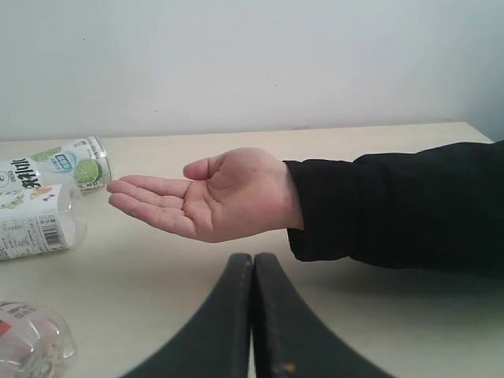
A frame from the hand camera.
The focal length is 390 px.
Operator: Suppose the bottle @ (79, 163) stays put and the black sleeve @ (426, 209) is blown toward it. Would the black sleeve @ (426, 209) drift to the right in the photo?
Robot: No.
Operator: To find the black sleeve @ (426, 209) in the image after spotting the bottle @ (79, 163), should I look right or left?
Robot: Right.
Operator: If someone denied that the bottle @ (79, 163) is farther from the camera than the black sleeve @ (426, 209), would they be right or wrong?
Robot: Wrong.
